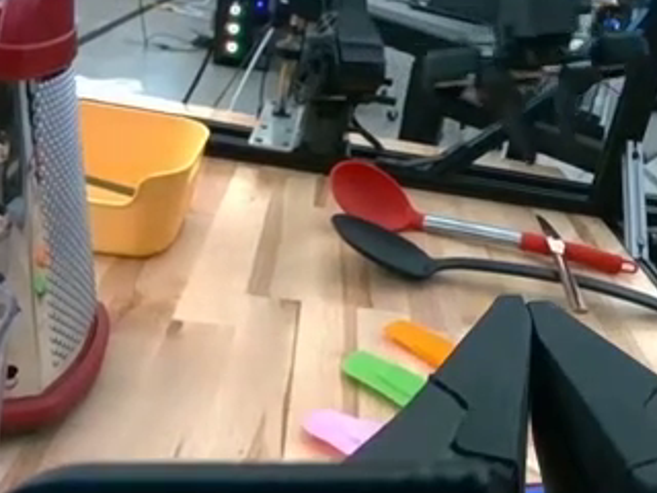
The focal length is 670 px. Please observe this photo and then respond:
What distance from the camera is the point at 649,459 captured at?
0.06 m

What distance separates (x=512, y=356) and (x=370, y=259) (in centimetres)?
39.7

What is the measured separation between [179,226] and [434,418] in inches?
16.76

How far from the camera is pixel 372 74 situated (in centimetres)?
60.2

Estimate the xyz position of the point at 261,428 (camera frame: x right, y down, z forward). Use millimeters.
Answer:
(-31, 91, 354)

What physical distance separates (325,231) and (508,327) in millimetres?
431

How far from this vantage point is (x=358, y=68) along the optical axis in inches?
23.45

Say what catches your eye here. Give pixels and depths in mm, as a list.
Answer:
- red spoon (374, 192): 546 mm

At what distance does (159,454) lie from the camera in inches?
13.15

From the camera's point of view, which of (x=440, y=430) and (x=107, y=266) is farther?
(x=107, y=266)

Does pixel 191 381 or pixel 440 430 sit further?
pixel 191 381

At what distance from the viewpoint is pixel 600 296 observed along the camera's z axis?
498 mm

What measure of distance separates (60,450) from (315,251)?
0.21m

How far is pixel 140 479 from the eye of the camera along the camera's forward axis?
0.04 m

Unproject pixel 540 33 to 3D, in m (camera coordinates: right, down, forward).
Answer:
(0.164, -0.166, 0.490)

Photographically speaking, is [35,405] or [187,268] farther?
[187,268]

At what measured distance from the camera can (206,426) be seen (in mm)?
352

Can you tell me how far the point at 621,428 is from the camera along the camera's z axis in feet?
0.20
